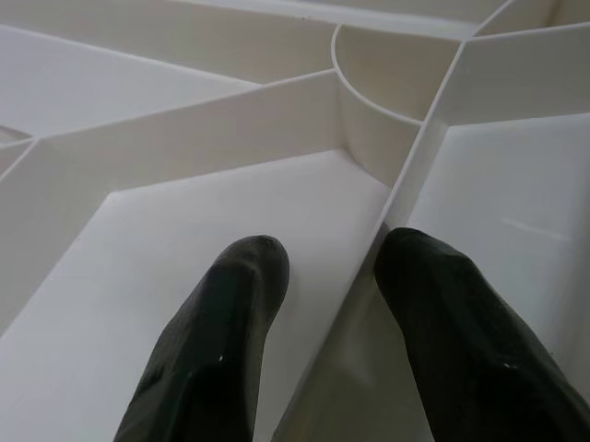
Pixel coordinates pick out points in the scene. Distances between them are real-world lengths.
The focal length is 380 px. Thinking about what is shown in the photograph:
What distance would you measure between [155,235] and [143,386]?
0.095 metres

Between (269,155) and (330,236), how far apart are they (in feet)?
0.153

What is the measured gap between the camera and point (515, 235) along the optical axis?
0.107 metres

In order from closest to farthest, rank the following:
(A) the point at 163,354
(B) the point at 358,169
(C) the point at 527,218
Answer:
(A) the point at 163,354 < (C) the point at 527,218 < (B) the point at 358,169

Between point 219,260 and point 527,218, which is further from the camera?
point 527,218

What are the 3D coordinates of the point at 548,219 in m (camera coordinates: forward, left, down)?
(0.106, -0.071, 0.000)

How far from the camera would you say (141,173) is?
0.160 meters

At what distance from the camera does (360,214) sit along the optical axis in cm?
12.7

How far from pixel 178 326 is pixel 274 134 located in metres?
0.095

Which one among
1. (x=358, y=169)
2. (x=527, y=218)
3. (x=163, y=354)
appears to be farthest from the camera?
(x=358, y=169)

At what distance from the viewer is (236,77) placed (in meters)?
0.173

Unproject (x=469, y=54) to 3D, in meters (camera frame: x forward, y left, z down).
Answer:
(0.110, -0.050, -0.049)

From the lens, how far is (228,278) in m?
0.070

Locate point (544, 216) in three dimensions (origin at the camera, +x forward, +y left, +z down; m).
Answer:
(0.107, -0.070, -0.001)

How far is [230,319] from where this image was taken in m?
0.061

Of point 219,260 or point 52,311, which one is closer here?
point 219,260

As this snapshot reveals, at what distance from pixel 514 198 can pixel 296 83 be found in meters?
0.079

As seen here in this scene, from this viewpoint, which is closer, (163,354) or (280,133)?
(163,354)

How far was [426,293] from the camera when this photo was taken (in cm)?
7.3

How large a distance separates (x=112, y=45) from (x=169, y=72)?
5.3 centimetres

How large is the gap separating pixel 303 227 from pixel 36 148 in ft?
0.388

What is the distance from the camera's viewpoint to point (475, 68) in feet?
0.370

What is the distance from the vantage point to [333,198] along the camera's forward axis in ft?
0.441
